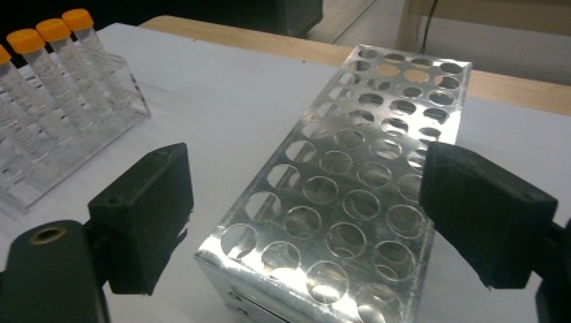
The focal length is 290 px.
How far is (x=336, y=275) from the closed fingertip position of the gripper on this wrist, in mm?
51

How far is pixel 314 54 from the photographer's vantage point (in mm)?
466

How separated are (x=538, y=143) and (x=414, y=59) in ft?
0.49

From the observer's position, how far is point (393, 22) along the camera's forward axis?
6.904 feet

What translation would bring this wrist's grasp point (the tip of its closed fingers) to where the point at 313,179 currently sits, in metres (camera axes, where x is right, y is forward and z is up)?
(0.007, 0.059, -0.004)

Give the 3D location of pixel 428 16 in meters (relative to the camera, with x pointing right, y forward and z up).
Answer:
(0.634, 1.282, 0.639)

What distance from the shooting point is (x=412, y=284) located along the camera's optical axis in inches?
5.04

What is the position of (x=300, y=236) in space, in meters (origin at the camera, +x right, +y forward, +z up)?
(0.008, 0.147, -0.037)

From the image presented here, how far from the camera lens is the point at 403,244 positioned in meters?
0.14

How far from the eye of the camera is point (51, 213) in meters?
0.26

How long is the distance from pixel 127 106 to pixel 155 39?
230 mm

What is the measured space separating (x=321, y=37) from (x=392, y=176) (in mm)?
2024

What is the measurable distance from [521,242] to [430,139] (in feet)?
0.43

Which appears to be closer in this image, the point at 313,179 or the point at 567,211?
the point at 313,179

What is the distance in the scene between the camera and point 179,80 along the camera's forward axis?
0.40 m

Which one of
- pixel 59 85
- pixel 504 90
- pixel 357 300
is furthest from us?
pixel 504 90

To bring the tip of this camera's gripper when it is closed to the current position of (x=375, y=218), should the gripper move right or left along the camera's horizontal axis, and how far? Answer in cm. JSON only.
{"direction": "right", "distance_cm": 3.7}

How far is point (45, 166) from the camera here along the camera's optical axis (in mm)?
265

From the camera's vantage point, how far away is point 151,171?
76 mm

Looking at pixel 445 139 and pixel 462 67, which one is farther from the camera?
pixel 462 67

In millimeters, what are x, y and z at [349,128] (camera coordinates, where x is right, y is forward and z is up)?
(44, 200, 22)

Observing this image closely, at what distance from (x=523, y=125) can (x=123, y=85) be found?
416 mm

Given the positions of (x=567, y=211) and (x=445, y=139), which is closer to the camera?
(x=445, y=139)

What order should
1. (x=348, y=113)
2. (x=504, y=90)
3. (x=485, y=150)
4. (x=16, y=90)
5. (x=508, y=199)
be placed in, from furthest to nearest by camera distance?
(x=504, y=90) → (x=485, y=150) → (x=16, y=90) → (x=348, y=113) → (x=508, y=199)

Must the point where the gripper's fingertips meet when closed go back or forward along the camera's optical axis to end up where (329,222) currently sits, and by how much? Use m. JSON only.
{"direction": "forward", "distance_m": 0.039}

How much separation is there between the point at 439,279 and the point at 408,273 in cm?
8.9

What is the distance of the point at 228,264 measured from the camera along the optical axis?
0.461 ft
